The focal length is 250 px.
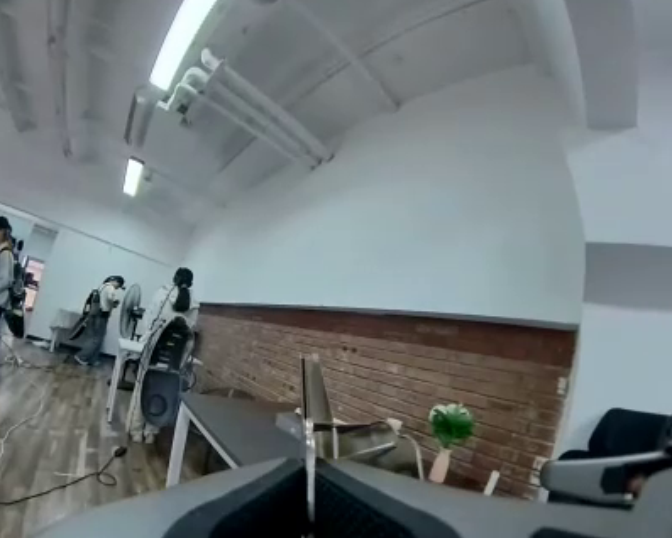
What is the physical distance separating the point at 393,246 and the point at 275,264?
3.677 ft

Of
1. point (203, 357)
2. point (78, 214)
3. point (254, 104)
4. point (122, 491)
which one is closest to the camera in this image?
point (122, 491)

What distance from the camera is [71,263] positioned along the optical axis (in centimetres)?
307.6

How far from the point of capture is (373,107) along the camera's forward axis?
2.051 meters

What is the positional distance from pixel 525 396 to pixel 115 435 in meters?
2.725

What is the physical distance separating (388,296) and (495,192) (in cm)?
71.9

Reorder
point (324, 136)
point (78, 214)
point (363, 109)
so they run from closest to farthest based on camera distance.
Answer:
point (363, 109) < point (324, 136) < point (78, 214)

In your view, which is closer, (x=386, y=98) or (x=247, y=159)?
(x=386, y=98)

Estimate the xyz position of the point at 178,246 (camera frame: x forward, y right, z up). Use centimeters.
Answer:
(450.7, -303.3, 56.2)

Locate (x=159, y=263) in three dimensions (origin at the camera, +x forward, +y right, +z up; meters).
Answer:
(4.206, -3.281, 0.245)

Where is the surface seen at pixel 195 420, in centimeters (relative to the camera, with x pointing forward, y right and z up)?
(80.2, -56.1, -59.1)

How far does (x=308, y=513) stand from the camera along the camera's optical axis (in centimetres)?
7.4

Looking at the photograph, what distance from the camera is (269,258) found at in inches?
89.31

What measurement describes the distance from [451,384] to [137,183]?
4567 mm

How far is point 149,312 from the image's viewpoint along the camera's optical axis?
168.7 centimetres

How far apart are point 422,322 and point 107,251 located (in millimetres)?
5021

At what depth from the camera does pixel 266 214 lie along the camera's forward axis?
2.690 m

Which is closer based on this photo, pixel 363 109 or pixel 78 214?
pixel 363 109

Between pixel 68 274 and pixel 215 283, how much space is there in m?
2.957

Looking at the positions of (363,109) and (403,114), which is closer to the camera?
(403,114)

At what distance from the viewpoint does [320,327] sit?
1.699m

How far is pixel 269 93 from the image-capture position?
2123 mm

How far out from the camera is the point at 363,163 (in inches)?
75.43
